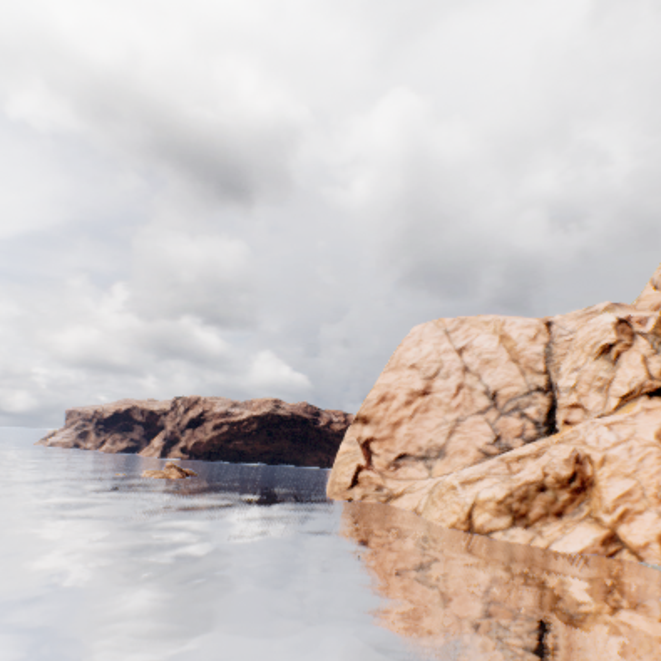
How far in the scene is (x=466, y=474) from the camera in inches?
2091

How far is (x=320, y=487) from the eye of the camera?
7813 cm

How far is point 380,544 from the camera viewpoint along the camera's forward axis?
1548 inches

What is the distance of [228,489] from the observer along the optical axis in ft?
225

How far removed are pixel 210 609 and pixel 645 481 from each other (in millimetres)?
37218

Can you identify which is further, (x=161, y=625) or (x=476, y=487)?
(x=476, y=487)

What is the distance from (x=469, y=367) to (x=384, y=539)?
42.8 metres

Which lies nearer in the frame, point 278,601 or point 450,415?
point 278,601

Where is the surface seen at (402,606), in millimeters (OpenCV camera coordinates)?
(3426, 13442, 25153)

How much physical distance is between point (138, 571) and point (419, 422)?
54.0 meters

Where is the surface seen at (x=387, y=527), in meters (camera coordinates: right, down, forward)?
(4.97, 17.82, 46.84)

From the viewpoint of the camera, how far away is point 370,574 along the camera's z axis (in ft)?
101

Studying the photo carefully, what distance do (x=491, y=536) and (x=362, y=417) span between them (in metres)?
35.2

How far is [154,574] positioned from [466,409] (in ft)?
183

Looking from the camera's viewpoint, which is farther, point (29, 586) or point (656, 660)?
point (29, 586)

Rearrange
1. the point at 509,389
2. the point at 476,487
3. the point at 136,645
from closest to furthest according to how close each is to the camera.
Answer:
the point at 136,645
the point at 476,487
the point at 509,389

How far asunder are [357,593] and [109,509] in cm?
3010

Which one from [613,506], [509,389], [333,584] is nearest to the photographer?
[333,584]

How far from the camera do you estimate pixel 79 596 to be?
23138 mm

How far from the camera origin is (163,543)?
35.2 metres

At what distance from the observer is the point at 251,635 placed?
66.1 feet

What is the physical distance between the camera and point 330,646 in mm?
19590

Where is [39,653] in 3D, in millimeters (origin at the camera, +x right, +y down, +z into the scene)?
(-10034, 11178, 17125)
